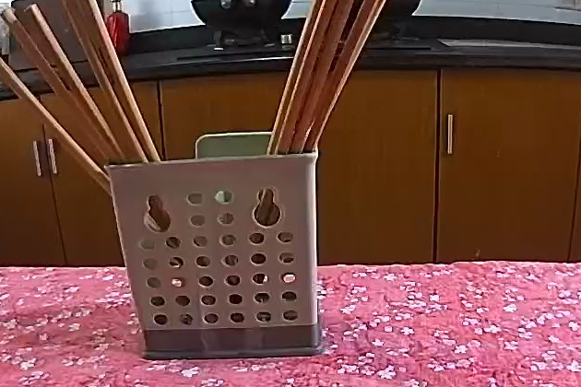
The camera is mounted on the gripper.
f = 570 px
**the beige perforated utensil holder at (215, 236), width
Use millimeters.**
127 millimeters

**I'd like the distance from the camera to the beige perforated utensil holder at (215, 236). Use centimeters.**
35.4 centimeters

